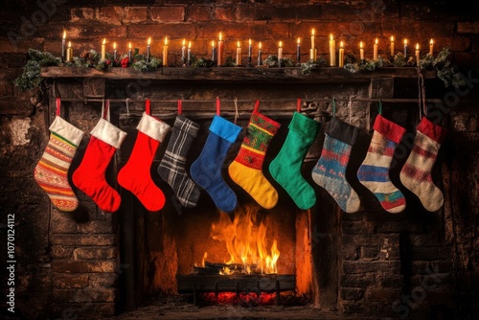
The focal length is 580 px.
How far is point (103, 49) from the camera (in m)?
4.13
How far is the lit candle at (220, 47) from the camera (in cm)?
414.8
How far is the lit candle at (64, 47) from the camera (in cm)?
411.7
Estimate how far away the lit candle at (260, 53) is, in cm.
412.9
